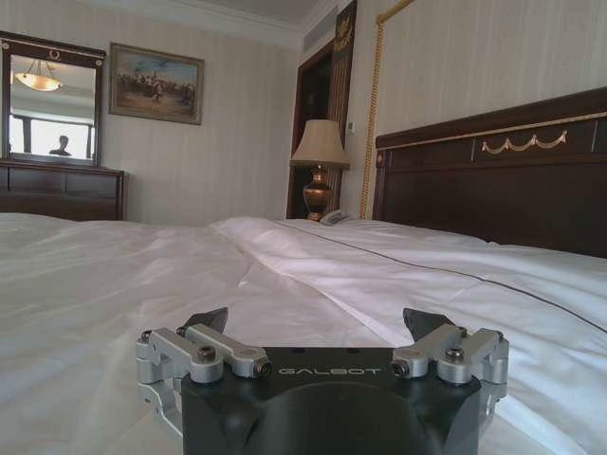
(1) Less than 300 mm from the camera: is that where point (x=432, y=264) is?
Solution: Nope.
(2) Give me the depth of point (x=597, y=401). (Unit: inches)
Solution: 12.0 in.
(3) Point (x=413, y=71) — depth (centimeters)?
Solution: 202.2 cm from the camera.
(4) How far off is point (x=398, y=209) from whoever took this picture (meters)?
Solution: Roughly 2.045 m.
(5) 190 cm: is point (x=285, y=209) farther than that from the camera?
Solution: Yep.
